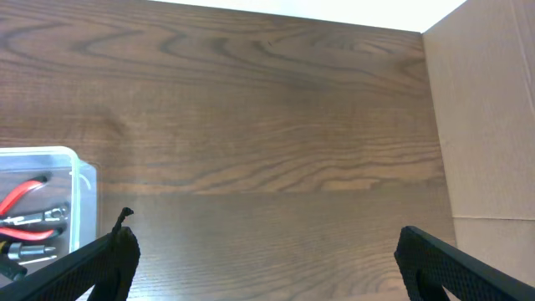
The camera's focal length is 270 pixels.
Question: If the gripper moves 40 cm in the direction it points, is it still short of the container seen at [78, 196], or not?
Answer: No

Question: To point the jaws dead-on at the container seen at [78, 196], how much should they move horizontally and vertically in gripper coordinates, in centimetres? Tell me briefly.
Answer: You'd move 22.1 cm to the left and 11.2 cm down.

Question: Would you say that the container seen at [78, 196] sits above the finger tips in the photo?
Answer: Yes.

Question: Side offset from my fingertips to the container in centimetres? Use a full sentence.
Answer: The arm's lateral step to align the jaws with the container is 22.1 cm to the left.

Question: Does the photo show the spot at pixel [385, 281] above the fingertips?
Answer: No.

